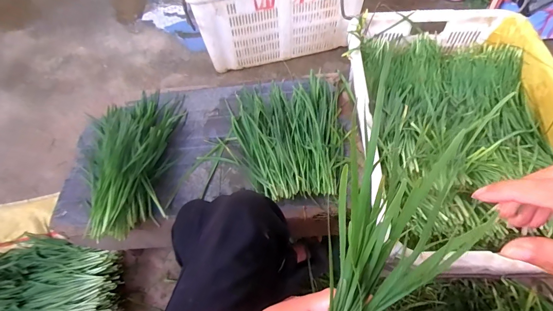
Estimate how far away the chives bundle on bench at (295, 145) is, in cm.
77.6
